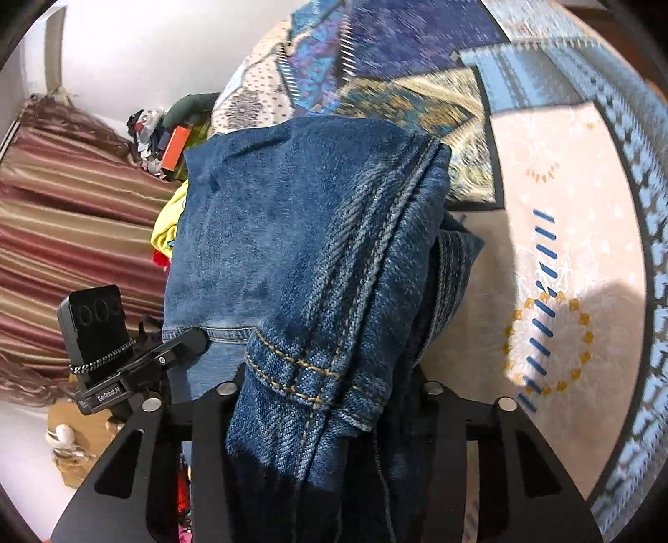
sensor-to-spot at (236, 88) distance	435 mm.
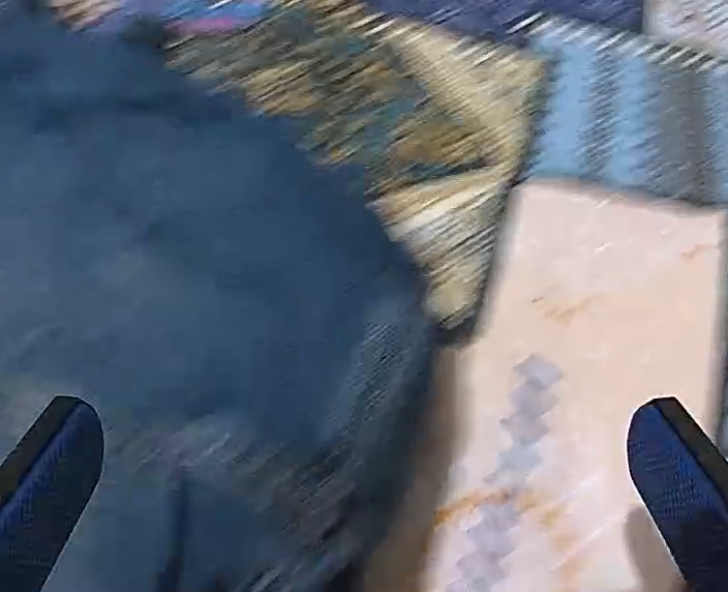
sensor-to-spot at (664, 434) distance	97 mm.
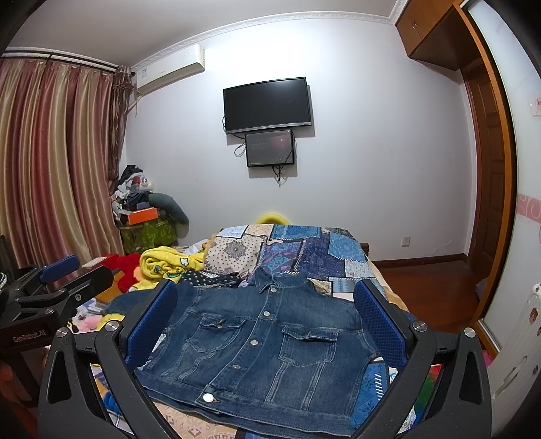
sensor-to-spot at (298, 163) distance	1653 mm.
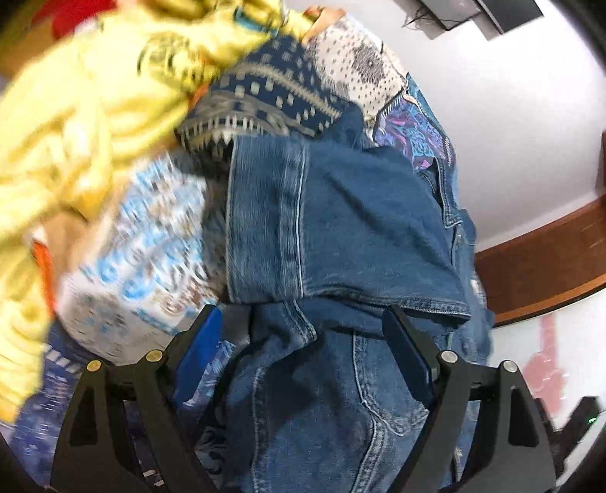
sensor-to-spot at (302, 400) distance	119 mm.
